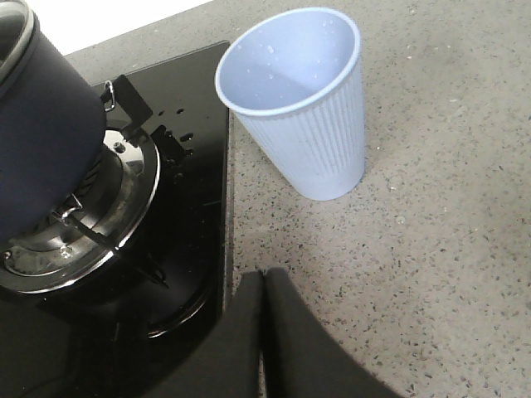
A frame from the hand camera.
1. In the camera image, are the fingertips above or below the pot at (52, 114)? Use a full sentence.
The fingertips appear below the pot at (52, 114) in the camera image.
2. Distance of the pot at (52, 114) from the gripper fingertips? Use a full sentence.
From the end effector fingertips to the pot it is 0.212 m.
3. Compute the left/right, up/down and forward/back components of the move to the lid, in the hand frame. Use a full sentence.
In gripper coordinates, the offset from the fingertips to the lid is 0.175 m left, 0.087 m up and 0.216 m forward.
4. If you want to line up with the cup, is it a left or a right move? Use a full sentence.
In the photo, the cup is found to the right of the gripper.
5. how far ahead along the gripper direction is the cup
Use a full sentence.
Measured along the approach axis, the fingertips are short of the cup by 0.186 m.
